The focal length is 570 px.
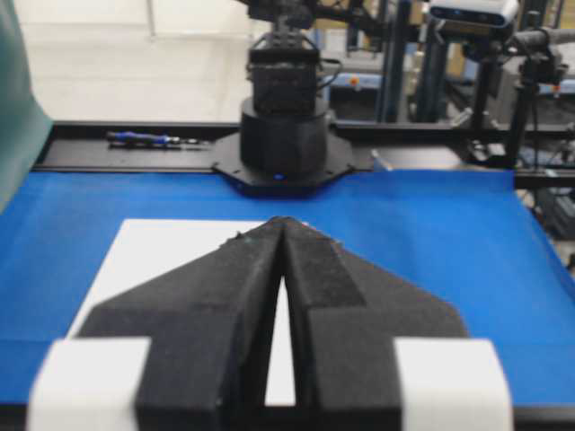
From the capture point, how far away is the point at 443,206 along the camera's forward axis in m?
0.747

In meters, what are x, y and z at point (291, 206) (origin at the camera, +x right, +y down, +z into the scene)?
(0.019, -0.009, 0.743)

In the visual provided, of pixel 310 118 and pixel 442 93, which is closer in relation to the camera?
pixel 310 118

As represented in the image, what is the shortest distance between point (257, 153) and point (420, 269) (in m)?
0.644

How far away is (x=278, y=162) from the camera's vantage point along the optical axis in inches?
30.35

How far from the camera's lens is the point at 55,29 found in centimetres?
410.6

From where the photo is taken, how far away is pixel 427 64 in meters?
1.911

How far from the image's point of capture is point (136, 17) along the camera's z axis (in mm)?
3999

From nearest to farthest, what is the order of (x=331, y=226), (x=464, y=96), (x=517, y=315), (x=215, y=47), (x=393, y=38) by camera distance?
(x=517, y=315)
(x=331, y=226)
(x=393, y=38)
(x=464, y=96)
(x=215, y=47)

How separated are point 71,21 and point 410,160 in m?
3.746

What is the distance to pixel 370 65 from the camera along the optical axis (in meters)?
2.565

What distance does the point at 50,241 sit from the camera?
66.6 centimetres

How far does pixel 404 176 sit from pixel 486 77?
0.833 ft

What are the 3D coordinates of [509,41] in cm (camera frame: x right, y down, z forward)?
(23.6, -17.4, 57.8)

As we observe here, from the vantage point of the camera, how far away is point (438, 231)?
0.693m

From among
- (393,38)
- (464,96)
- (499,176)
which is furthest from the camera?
(464,96)

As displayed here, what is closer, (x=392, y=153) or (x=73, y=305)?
(x=73, y=305)

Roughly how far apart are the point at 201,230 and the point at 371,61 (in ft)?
6.931

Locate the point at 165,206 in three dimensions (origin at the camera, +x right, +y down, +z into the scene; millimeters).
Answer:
(-143, -8, 736)

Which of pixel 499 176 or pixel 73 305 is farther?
pixel 499 176

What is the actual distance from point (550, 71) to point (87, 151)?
0.691 m

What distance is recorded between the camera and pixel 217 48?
3.767 meters

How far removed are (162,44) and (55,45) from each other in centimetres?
70.2
